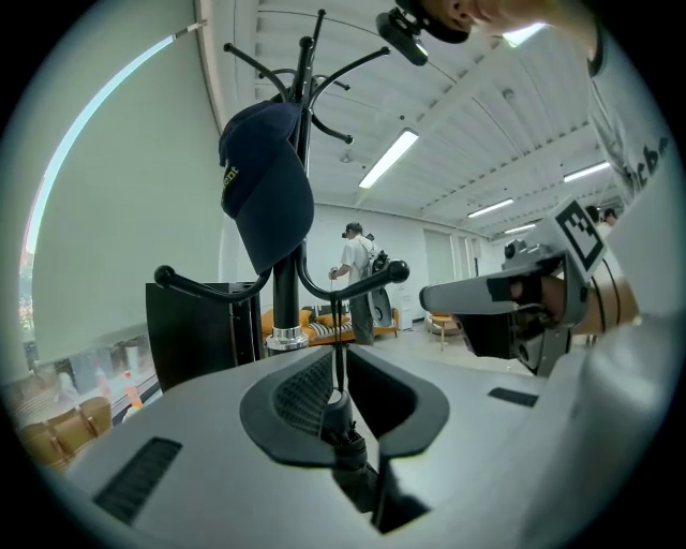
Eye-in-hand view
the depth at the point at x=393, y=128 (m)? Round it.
About 1.57 m.

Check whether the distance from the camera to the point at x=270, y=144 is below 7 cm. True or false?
False.

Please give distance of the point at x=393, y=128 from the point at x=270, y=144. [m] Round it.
About 2.30 m.

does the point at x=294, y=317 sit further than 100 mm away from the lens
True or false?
True.

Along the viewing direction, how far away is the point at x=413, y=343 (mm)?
About 2458 mm.

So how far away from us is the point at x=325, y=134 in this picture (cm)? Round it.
About 171 cm.

